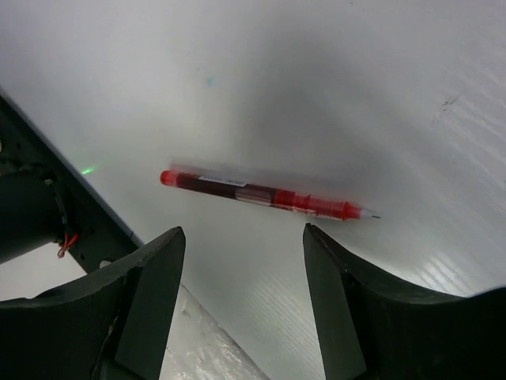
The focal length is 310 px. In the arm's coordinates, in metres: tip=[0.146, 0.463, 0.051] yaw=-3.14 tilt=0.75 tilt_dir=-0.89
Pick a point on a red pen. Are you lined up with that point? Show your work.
Red pen: pixel (278, 198)
Going straight down, the gripper lands at: (267, 215)
Error right in the picture ≈ 0.012 m
Error up in the picture ≈ 0.015 m
Picture right, in the arm's axes = (cos(yaw), sin(yaw)) = (cos(-3.14), sin(-3.14)) = (-1.000, -0.002)
Picture up, in the arm's axes = (-sin(yaw), cos(yaw)) = (0.002, -1.000)
Move = error right × picture right + error up × picture up = 0.012 × (-1.000, -0.002) + 0.015 × (0.002, -1.000) = (-0.012, -0.015) m
New position = tip + move = (0.146, 0.463) + (-0.012, -0.015) = (0.134, 0.448) m
Distance to move = √((-0.012)² + (-0.015)²) = 0.019 m
Lined up (within 0.02 m)? 0.019 < 0.02, so yes
